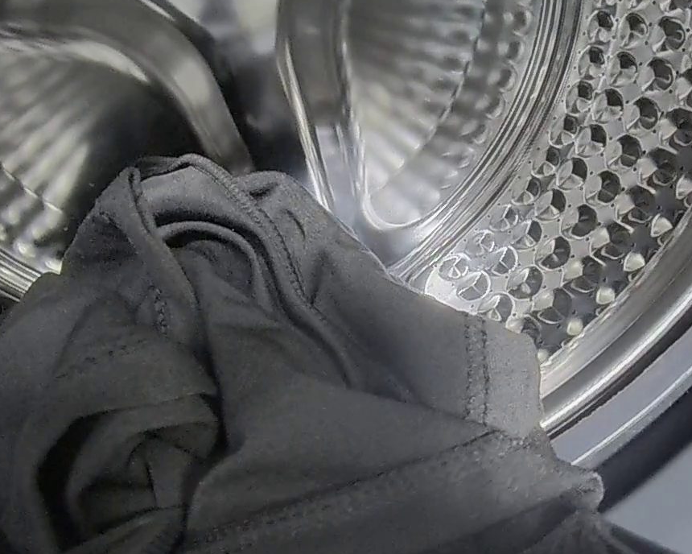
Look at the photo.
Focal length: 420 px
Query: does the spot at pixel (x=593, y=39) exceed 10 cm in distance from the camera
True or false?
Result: True.
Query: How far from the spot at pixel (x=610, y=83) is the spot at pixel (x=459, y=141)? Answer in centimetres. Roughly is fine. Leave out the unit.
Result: 13
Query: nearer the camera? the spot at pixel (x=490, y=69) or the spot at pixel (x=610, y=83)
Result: spot at pixel (x=610, y=83)
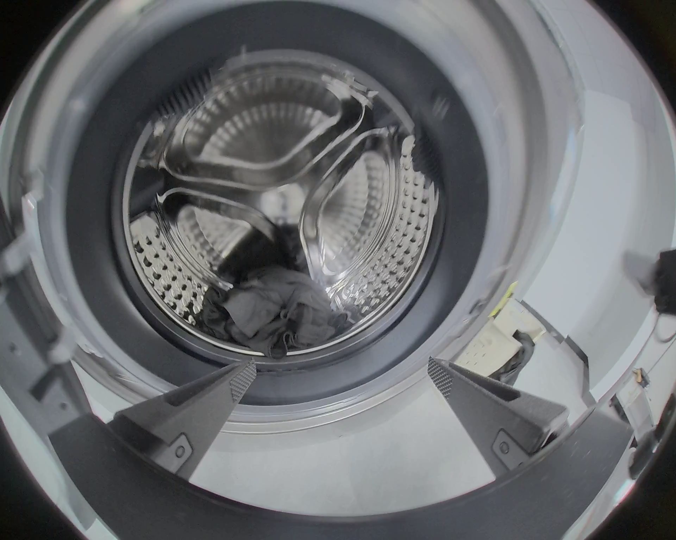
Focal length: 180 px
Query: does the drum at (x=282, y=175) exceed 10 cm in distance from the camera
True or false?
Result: True.
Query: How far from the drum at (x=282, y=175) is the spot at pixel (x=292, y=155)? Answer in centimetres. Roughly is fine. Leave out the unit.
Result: 4
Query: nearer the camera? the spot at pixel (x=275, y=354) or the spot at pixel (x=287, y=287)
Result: spot at pixel (x=275, y=354)
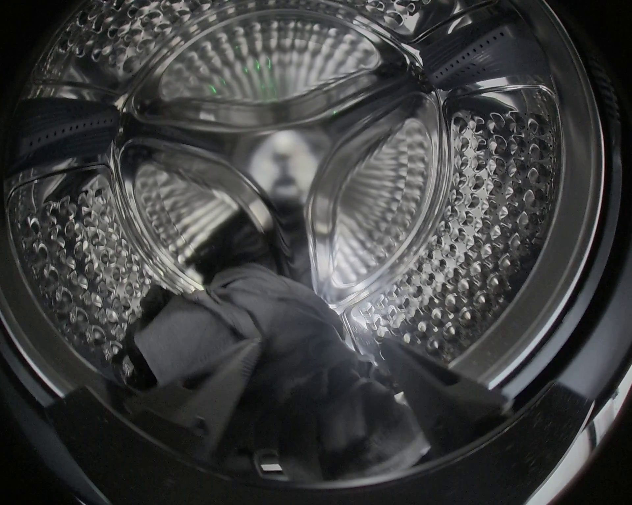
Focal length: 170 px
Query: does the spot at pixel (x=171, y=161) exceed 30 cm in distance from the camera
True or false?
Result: False.
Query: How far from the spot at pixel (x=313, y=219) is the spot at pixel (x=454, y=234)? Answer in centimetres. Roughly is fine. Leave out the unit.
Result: 20
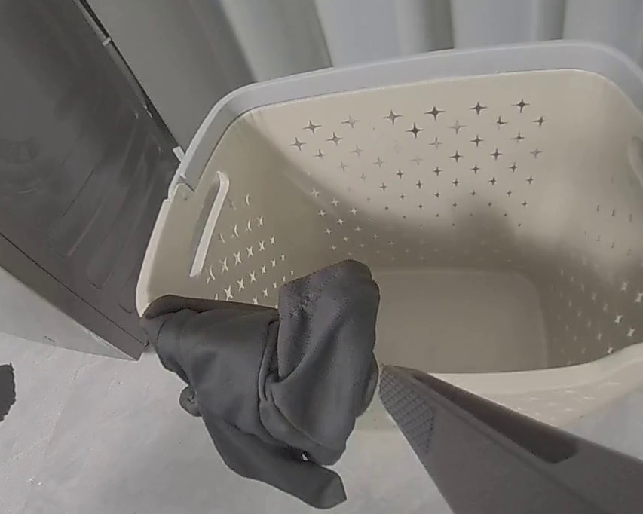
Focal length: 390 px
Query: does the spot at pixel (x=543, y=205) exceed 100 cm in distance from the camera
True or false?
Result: False.
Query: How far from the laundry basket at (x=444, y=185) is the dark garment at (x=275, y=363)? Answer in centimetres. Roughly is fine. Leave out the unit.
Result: 30
